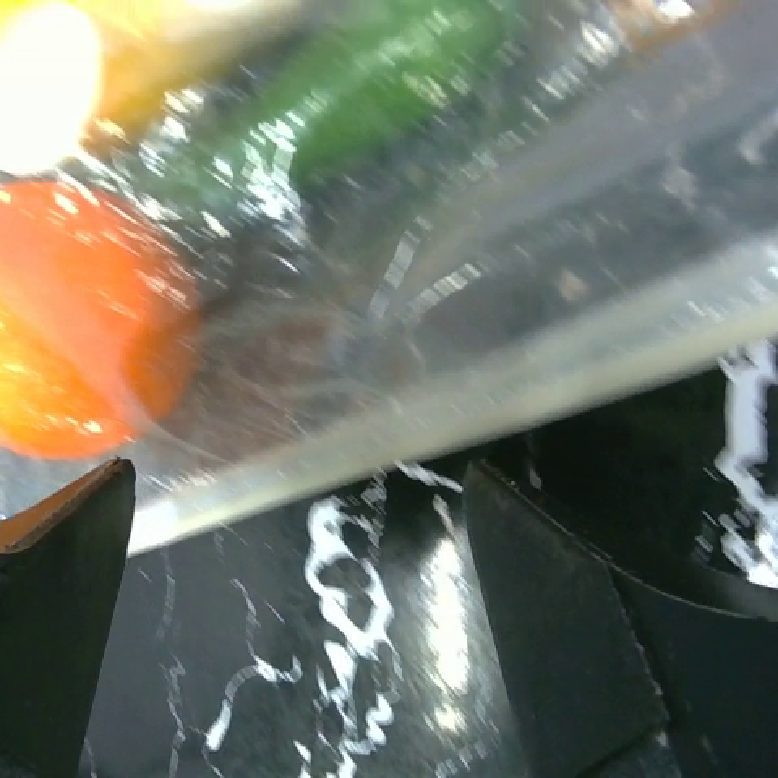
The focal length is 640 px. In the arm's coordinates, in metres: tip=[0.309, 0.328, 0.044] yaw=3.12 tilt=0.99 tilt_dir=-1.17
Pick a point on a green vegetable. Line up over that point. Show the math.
Green vegetable: at (368, 96)
Spot straight below the gripper: (357, 465)
Gap right in the image ≈ 0.007 m
Gap up in the image ≈ 0.099 m
Image right, in the arm's axes = (cos(yaw), sin(yaw)) = (cos(3.12), sin(3.12)) = (-1.000, 0.022)
Image up, in the arm's axes = (-sin(yaw), cos(yaw)) = (-0.022, -1.000)
Move = gap right × image right + gap up × image up = 0.007 × (-1.000, 0.022) + 0.099 × (-0.022, -1.000) = (-0.009, -0.099) m
New position = tip + move = (0.309, 0.328) + (-0.009, -0.099) = (0.300, 0.229) m
Length of the move = √((-0.009)² + (-0.099)²) = 0.099 m
Already lined up (within 0.02 m)? 0.099 ≥ 0.02, so no
